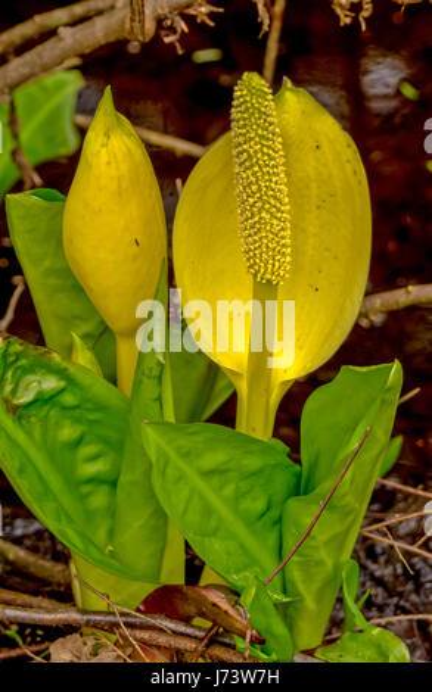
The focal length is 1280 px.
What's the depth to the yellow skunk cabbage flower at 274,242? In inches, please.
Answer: It's roughly 25 in from the lens.
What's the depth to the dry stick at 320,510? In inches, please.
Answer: It's roughly 23 in from the lens.
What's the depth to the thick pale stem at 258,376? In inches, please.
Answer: It's roughly 27 in from the lens.
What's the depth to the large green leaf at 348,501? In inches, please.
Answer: It's roughly 24 in from the lens.
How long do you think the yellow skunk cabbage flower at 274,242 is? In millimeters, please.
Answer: around 189 mm
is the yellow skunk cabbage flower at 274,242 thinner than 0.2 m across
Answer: Yes.
